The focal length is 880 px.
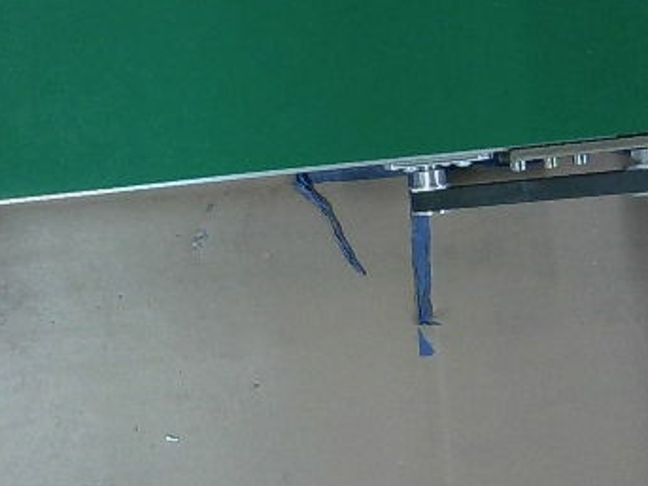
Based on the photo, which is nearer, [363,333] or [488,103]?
[488,103]

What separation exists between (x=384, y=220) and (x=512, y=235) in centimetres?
6.9

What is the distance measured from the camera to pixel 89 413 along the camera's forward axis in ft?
1.558

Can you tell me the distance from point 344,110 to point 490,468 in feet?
0.707

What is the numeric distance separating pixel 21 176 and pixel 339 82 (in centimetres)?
14.8

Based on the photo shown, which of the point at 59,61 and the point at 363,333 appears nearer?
the point at 59,61

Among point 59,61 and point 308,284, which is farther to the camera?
point 308,284

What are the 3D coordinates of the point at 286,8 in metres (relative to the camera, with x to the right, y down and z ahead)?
(-0.017, -0.105, 0.389)

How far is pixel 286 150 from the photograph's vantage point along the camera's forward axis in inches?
15.41

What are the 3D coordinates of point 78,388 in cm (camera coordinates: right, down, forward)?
(-13.1, 7.7, 47.4)

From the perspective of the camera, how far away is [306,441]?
0.478 m

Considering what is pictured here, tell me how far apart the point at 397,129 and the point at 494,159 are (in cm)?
4.8

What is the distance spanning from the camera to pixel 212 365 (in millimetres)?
474

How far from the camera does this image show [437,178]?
0.414m

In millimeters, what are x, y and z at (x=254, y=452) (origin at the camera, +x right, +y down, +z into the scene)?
(-37, 112, 478)

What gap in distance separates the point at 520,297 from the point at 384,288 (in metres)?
0.073

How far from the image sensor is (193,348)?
0.473m

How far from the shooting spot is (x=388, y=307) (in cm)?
47.3

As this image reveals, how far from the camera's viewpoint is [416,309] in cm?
47.3

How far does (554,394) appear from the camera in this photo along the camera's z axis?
478mm

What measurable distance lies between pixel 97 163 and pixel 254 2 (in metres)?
0.101
